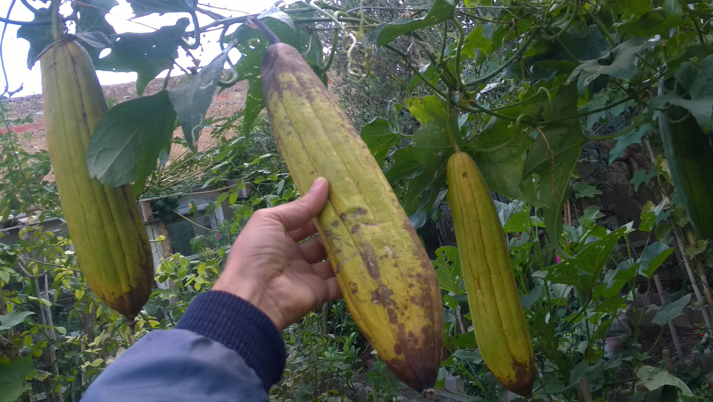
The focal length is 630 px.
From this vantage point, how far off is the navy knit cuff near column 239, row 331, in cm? 48.9 centimeters.
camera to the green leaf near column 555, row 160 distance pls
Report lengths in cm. 63.6 centimeters.
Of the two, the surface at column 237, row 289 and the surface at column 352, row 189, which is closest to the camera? The surface at column 352, row 189.
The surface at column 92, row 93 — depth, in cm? 52.4 centimeters.
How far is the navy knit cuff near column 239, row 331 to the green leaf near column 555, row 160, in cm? 35.7 centimeters.
